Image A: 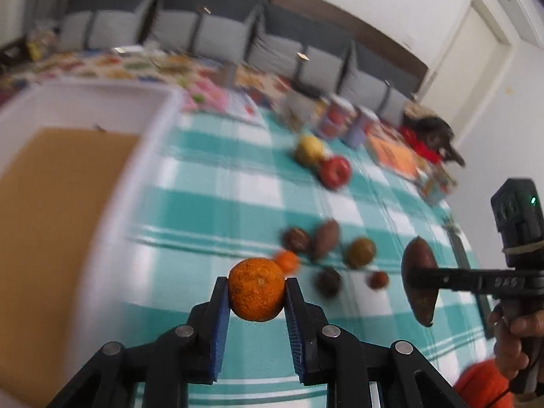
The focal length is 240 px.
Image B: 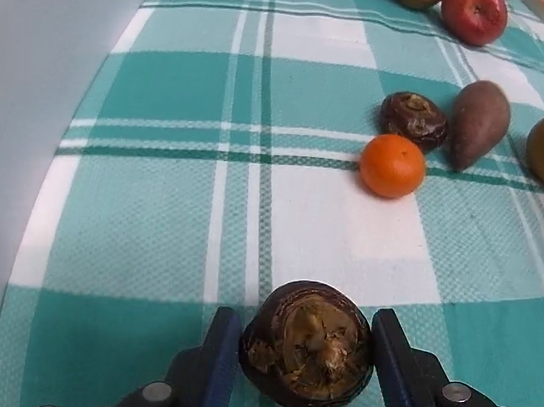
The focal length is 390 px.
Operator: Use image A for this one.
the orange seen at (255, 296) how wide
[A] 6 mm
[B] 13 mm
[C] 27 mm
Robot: C
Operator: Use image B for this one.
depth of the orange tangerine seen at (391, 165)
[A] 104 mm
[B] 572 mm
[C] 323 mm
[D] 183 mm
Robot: D
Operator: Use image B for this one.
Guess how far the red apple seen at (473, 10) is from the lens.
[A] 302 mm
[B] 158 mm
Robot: A
